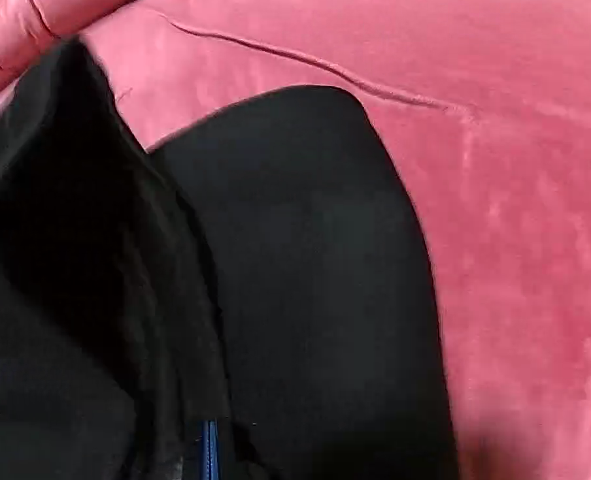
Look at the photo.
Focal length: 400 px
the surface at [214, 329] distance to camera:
144 mm
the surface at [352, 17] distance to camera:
285 mm
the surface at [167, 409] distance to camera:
133 mm
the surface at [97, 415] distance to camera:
132 mm
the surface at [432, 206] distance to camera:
177 mm
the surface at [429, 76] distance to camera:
220 mm
